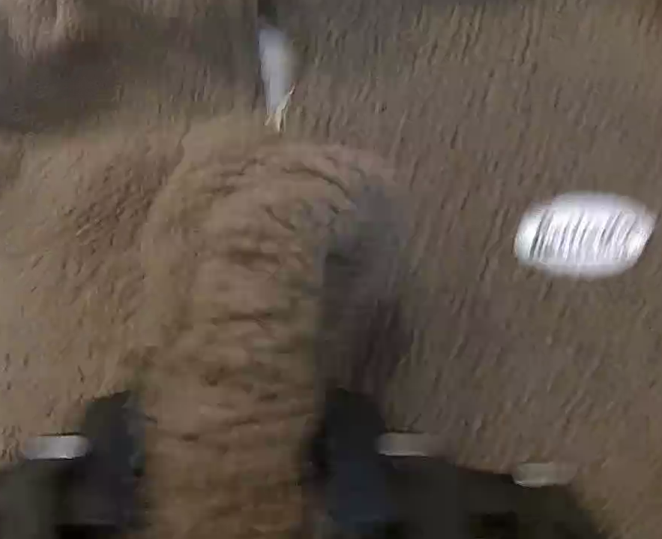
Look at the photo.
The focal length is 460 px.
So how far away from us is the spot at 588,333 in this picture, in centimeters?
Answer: It's 10.9 cm away.
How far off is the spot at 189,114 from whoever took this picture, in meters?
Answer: 0.166 m, roughly.
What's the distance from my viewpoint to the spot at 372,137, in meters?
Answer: 0.149 m.
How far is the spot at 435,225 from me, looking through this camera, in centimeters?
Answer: 13.3 cm.
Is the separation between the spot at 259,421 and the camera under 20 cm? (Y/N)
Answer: Y.
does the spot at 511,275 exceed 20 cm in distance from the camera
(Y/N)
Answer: N.
